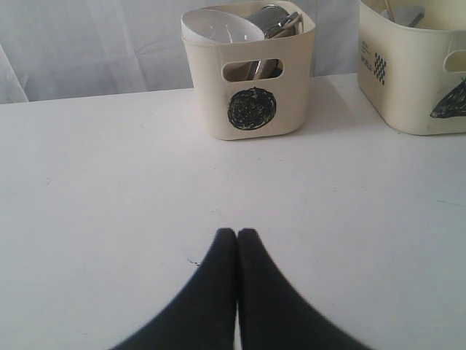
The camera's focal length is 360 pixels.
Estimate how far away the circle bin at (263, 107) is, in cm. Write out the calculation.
True size ≈ 15.7 cm
Edges: (192, 76), (310, 63)
Apparent size = √((310 − 192)² + (76 − 63)²) = 119 px
Distance = focal length × true size / apparent size = 360 × 15.7 / 119 = 47.5 cm
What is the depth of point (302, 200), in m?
0.402
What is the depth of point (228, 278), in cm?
8.5
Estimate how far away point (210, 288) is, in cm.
8.0
